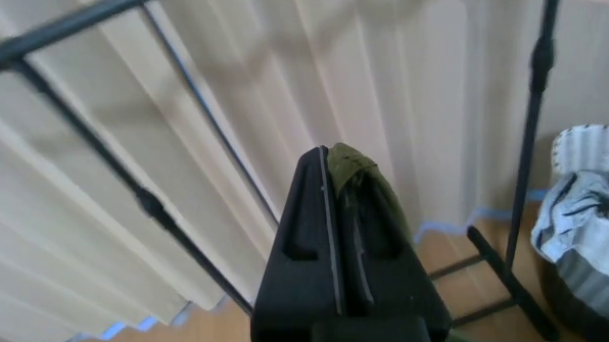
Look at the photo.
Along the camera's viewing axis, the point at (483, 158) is 40.1 inches out.
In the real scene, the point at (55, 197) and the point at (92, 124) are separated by 13.5 inches, point to point.
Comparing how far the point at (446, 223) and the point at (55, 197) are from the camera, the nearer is the point at (55, 197).
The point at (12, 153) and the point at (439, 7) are 40.9 inches apart.
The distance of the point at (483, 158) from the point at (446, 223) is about 11.3 inches.
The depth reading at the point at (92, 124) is 27.6 inches.
